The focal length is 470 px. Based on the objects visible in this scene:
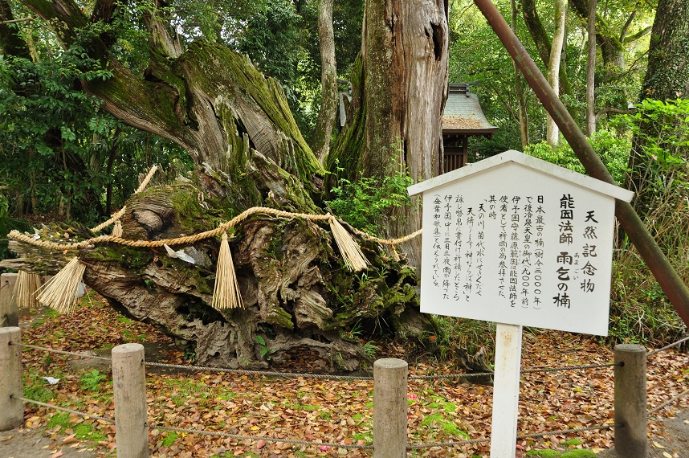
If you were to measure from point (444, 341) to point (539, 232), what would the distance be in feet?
8.04

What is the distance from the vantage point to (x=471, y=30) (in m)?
20.2

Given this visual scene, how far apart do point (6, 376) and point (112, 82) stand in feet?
16.9

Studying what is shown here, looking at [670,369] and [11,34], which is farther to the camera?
[11,34]

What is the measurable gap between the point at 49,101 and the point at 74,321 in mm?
3253

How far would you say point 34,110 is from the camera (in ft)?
23.7

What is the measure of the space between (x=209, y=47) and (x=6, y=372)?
4422mm

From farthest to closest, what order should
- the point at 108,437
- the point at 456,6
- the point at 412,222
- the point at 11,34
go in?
the point at 456,6 → the point at 11,34 → the point at 412,222 → the point at 108,437

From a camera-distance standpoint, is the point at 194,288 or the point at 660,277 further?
the point at 194,288

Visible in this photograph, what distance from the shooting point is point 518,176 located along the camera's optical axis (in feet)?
7.82

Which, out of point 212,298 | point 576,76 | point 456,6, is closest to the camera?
point 212,298

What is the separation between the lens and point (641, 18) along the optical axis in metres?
16.6

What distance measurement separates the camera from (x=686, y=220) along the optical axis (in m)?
5.32

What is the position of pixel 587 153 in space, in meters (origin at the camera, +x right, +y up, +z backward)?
(1.41, 0.44, -2.72)

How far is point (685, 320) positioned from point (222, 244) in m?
3.10

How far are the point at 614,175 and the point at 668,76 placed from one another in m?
1.38

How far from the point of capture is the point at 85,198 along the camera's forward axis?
869cm

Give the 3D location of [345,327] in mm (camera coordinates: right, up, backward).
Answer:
(12, -942, -4504)

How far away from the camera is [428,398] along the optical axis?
3.93 meters

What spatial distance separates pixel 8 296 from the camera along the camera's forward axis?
4652 millimetres

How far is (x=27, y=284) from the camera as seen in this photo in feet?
13.8

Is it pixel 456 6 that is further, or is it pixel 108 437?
pixel 456 6

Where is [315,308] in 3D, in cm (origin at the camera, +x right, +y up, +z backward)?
(-26, -69, -412)
